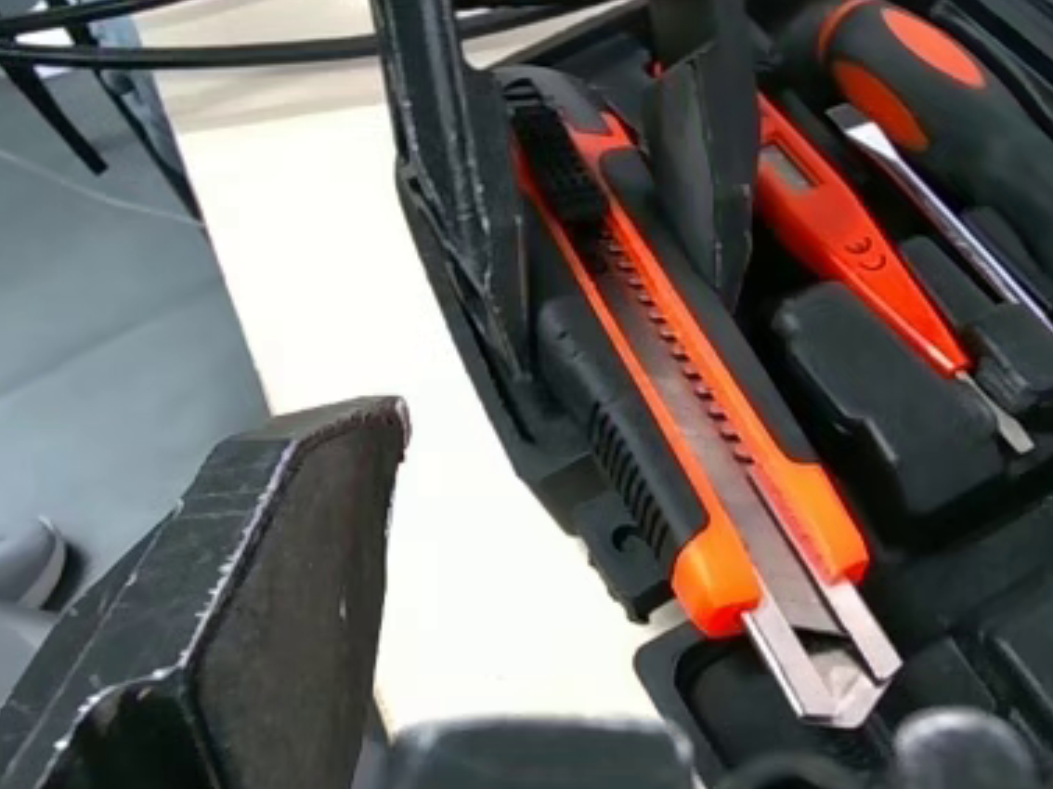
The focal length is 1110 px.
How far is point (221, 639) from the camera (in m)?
0.061
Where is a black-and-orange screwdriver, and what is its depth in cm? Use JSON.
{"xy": [812, 210], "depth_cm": 22.0}
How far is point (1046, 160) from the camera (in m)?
0.219
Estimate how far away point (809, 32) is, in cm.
25.6
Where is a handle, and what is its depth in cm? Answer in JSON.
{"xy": [903, 73], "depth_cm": 23.5}
